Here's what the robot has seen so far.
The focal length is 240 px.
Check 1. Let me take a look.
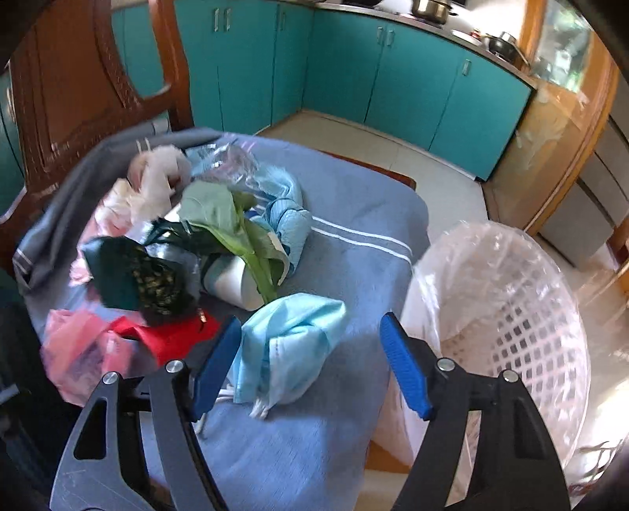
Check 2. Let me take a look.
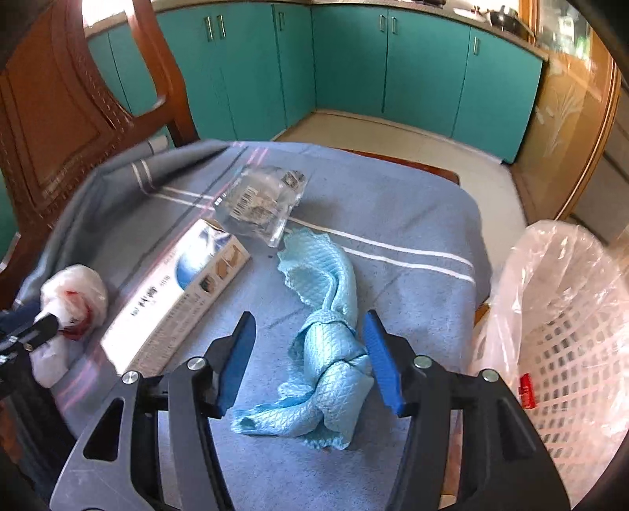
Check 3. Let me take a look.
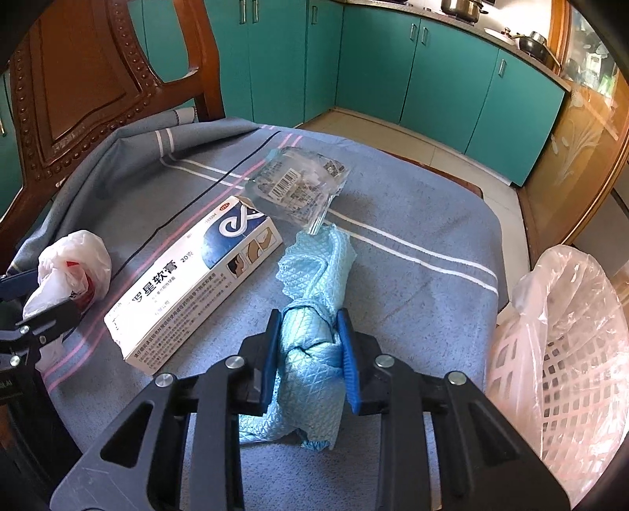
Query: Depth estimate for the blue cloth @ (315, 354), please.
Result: 94mm
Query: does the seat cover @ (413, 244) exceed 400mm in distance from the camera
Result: no
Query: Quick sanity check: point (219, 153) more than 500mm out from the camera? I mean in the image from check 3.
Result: no
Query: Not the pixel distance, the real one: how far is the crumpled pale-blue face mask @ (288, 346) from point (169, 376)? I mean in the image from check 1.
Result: 55mm
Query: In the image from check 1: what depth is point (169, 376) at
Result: 64mm
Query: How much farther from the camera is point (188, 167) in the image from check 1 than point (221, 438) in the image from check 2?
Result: 130mm
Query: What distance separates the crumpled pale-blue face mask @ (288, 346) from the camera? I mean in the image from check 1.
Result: 104mm
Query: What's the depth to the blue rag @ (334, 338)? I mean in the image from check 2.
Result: 121mm
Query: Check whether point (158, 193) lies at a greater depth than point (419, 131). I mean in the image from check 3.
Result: no
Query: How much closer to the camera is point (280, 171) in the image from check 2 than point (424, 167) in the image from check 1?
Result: 1010mm
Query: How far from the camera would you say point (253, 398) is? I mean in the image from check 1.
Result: 119mm
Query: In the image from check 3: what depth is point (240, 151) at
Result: 253mm
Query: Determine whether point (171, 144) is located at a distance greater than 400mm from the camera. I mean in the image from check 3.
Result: no
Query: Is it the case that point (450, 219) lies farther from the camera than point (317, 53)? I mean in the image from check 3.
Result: no
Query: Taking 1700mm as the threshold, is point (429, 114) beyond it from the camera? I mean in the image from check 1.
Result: no
